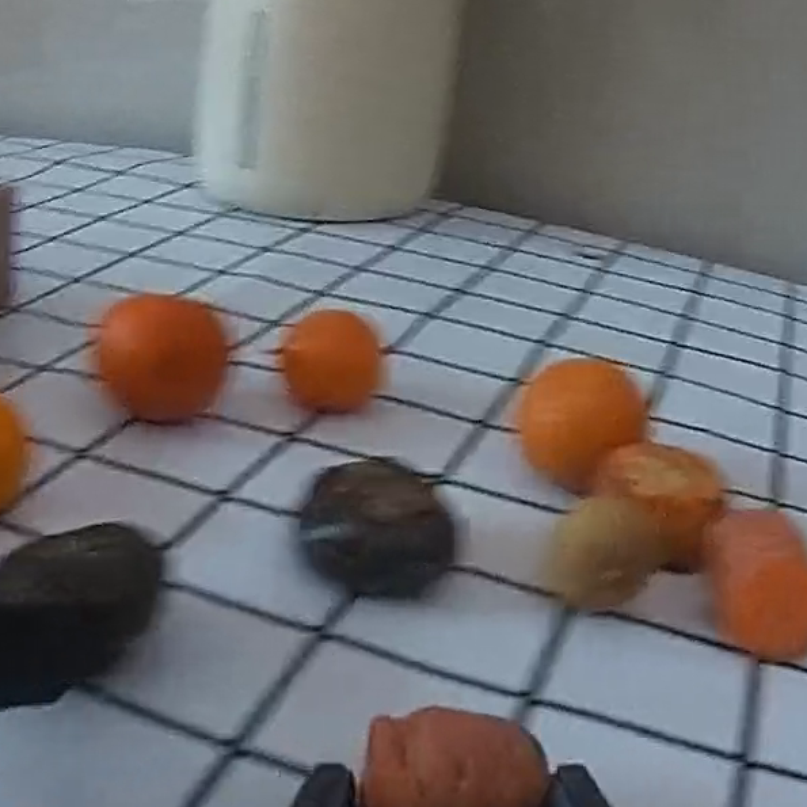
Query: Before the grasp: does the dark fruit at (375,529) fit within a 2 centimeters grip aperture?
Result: no
